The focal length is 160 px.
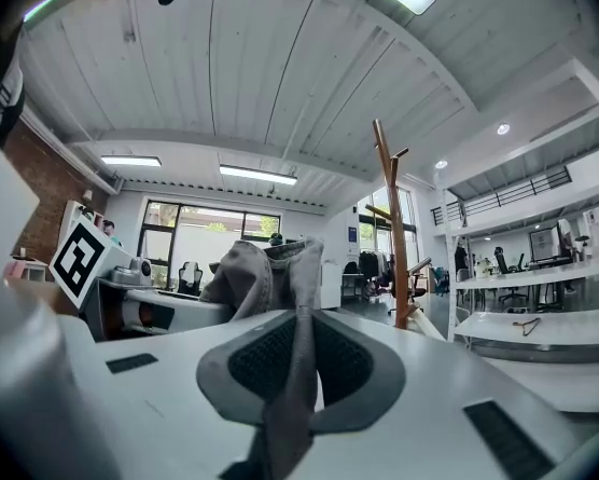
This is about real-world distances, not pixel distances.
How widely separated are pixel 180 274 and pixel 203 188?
6.744ft

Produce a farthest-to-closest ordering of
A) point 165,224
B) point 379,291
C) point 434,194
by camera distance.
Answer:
1. point 434,194
2. point 379,291
3. point 165,224

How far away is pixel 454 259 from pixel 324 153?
218.3 cm

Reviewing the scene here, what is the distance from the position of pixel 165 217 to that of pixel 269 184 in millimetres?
2856

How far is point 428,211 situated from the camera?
6.476m

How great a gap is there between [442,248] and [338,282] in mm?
6525

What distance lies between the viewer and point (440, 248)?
6.245 m

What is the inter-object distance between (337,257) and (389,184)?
4.053m

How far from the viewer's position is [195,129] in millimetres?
1789

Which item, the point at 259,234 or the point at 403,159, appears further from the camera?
the point at 259,234

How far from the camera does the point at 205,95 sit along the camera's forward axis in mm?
1290

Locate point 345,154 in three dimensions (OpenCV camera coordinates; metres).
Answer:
(0.715, -1.339, 2.305)

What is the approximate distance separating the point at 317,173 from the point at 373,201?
363.5 cm

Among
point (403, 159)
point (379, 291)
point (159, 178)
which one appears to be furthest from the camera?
point (379, 291)

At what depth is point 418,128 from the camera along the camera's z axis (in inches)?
61.05

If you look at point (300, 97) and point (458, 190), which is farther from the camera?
point (300, 97)

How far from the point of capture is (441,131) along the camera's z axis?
1435 mm

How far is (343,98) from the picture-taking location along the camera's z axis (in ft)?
4.446

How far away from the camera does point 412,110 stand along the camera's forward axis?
131.5 cm

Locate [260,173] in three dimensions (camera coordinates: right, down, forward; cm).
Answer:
(-60.0, -99.9, 230.5)

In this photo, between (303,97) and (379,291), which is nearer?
(303,97)

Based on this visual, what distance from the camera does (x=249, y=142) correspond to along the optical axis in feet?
6.860

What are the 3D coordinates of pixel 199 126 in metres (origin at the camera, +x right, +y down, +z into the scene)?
(-1.384, -1.514, 1.744)
